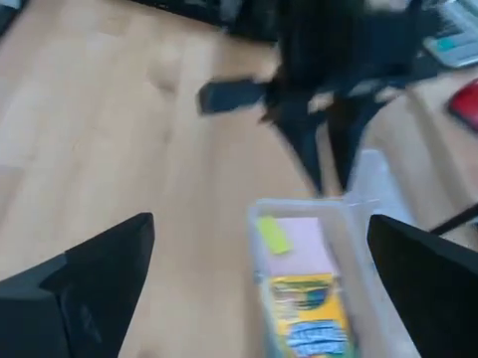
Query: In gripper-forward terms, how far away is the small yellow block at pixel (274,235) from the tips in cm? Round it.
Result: 23 centimeters
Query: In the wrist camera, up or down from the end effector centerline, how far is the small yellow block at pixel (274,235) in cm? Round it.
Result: 14 centimeters down
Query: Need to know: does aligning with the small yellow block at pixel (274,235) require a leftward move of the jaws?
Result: No
